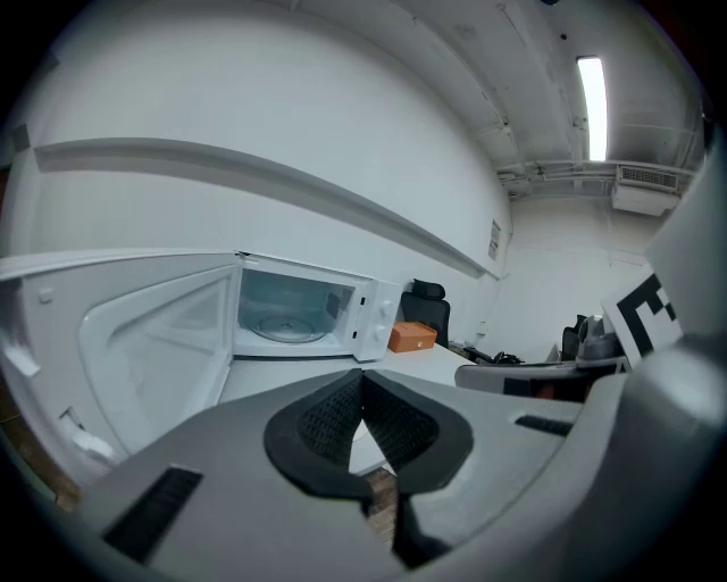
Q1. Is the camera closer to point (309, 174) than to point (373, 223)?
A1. Yep.

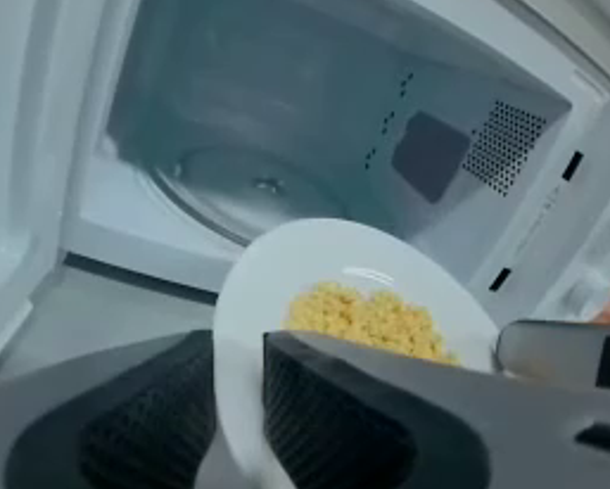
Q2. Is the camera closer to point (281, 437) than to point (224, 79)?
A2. Yep.

